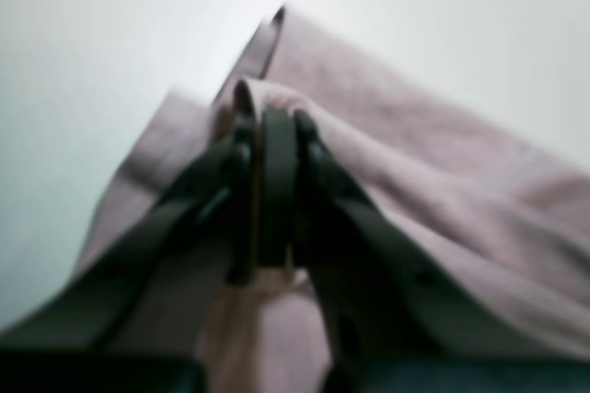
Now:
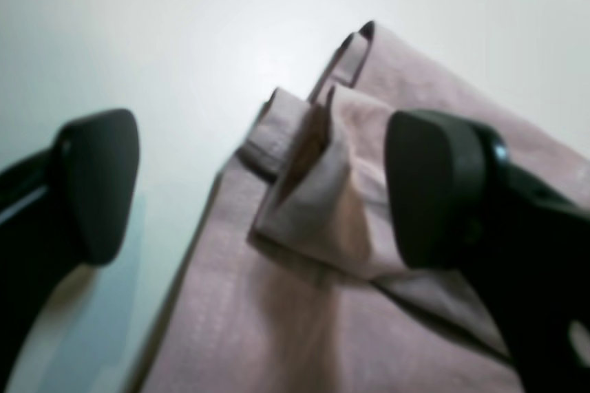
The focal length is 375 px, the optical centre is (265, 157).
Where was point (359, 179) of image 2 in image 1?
hidden
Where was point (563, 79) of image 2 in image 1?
[526, 70]
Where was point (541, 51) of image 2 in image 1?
[503, 41]
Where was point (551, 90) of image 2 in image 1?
[513, 83]
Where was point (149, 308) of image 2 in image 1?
hidden
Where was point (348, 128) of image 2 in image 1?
hidden
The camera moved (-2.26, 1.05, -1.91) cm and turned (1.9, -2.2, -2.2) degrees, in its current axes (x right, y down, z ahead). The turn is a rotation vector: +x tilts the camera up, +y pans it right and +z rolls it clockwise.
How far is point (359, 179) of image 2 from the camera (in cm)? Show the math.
Same point in image 1: hidden, so can't triangulate
Estimated depth ≈ 14.5 cm
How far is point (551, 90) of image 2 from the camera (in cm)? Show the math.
Same point in image 1: (513, 83)
Lens distortion: small
With the camera's turn undone = (513, 83) rotated by (-1.9, 2.2, 2.2) degrees = (535, 104)
Disparity in x = 535 - 551 = -16 px
Pixels from centre = 535 - 265 = 270 px
Depth = (focal length × move right - pixels from centre × move ahead) / disparity = (375 × (-2.26) - 270 × (-1.91)) / (-16) = (-847.5 - (-515.7)) / (-16) = -331.8 / (-16) = 20.7 cm
